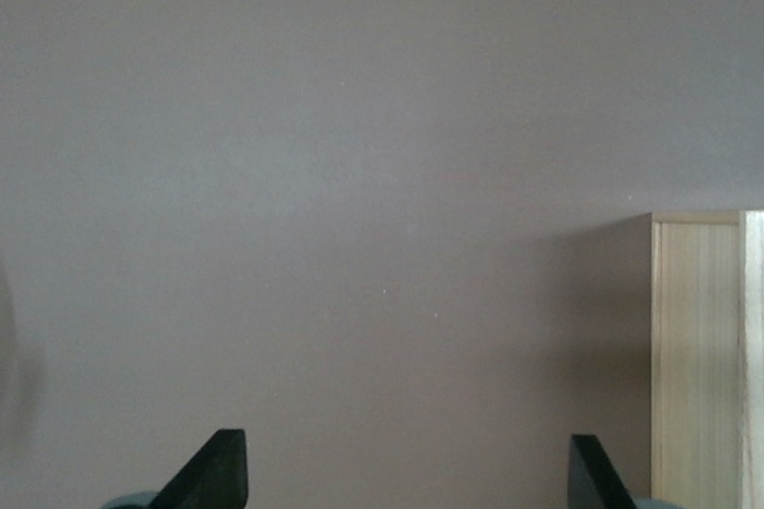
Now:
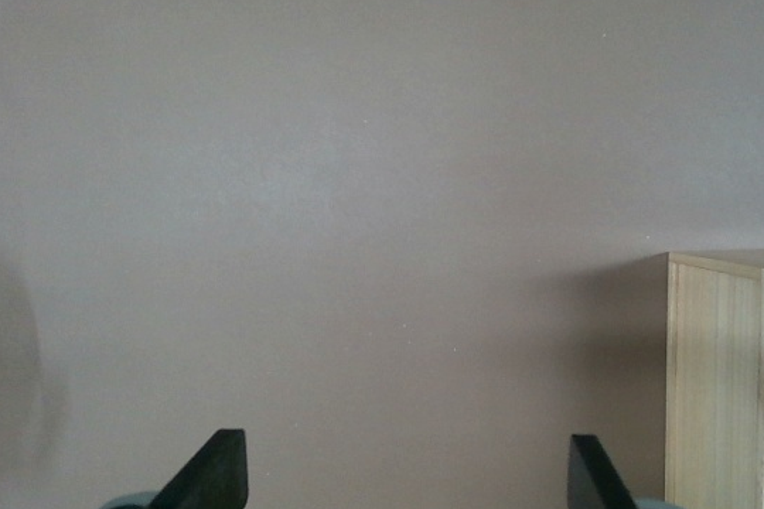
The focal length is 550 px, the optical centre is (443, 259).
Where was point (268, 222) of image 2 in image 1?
[245, 188]
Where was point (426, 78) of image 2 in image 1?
[403, 39]
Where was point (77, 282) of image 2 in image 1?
[52, 252]
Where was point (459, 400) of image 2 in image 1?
[441, 367]
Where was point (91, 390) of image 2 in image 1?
[68, 362]
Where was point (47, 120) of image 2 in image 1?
[19, 88]
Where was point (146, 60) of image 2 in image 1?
[119, 24]
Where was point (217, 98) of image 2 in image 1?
[191, 62]
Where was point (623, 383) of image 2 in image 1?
[607, 347]
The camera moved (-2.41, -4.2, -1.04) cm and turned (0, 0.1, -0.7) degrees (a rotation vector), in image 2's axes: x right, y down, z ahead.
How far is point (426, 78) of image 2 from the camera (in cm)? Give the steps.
In image 1: (403, 39)
Lens distortion: small
Without the rotation = (403, 39) rotated by (0, -0.1, 0.7) degrees = (405, 38)
Disparity in y = 38 - 78 = -40 px
Pixels from centre = 38 - 259 = -221 px
Depth = (focal length × move down - pixels from centre × move ahead) / disparity = (550 × (-4.2) - (-221) × (-1.04)) / (-40) = (-2310 - 229.84) / (-40) = -2539.84 / (-40) = 63.5 cm
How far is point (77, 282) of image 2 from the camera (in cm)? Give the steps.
In image 1: (52, 252)
Lens distortion: small
Without the rotation = (52, 252) rotated by (0, -0.1, 0.7) degrees = (51, 247)
Disparity in y = 247 - 282 = -35 px
Pixels from centre = 247 - 259 = -12 px
Depth = (focal length × move down - pixels from centre × move ahead) / disparity = (550 × (-4.2) - (-12) × (-1.04)) / (-35) = (-2310 - 12.48) / (-35) = -2322.48 / (-35) = 66.4 cm
